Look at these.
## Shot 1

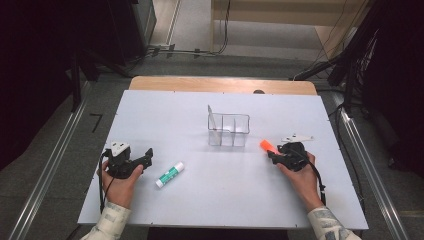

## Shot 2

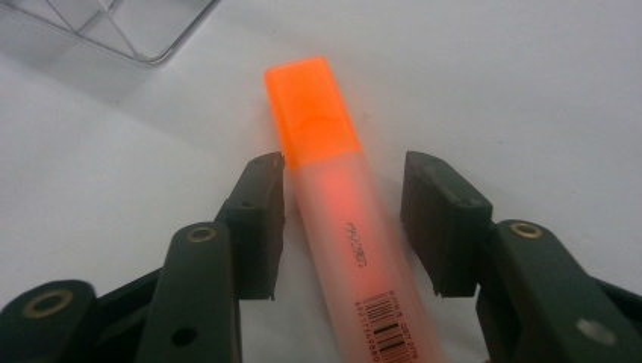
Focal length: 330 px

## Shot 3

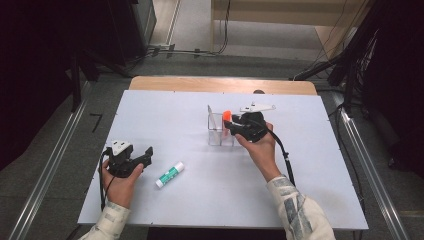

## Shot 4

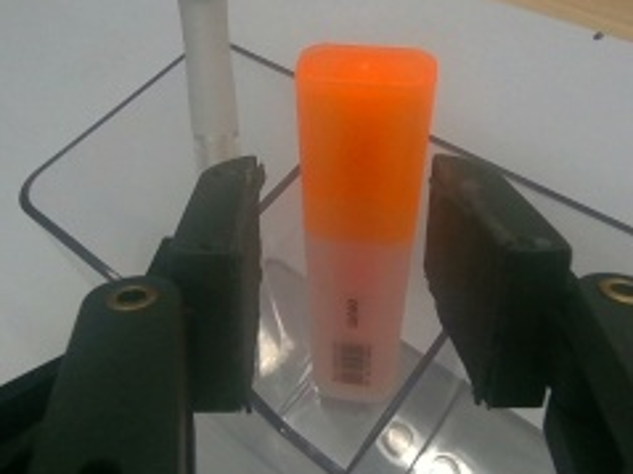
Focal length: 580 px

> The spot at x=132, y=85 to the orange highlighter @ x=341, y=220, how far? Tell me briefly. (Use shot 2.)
Around 10.4 cm.
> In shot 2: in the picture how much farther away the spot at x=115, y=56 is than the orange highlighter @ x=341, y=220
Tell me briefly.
Estimated 4.7 cm.
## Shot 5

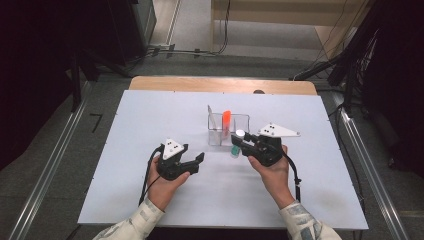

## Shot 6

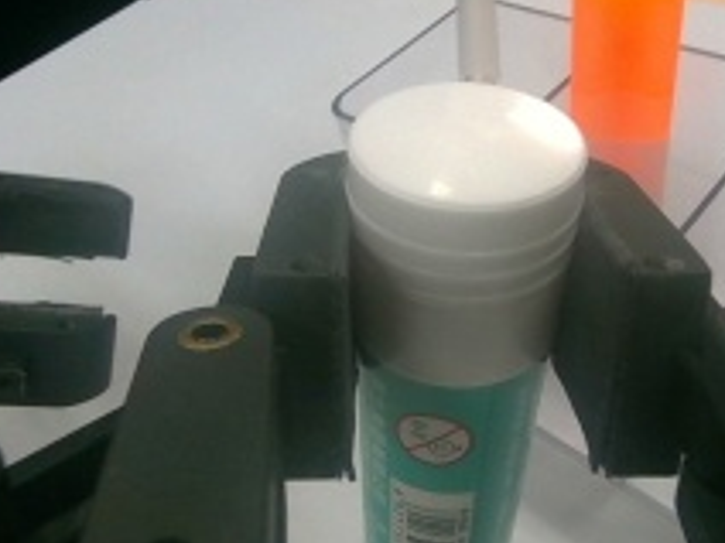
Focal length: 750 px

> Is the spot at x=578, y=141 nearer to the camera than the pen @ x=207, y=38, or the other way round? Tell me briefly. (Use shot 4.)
Closer: the pen @ x=207, y=38
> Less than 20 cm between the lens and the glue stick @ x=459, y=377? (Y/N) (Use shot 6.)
Y
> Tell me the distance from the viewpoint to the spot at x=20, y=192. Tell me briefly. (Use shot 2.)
The spot at x=20, y=192 sits about 11.5 cm away.
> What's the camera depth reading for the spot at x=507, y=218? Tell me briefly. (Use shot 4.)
Around 8.1 cm.
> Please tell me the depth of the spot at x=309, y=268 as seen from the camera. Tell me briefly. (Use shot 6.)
About 7.7 cm.
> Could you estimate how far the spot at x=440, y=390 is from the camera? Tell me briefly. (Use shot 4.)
Approximately 18.9 cm.
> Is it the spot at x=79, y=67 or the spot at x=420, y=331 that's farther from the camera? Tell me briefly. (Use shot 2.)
The spot at x=79, y=67 is deeper.
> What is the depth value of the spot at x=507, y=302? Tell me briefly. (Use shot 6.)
It's 8.6 cm away.
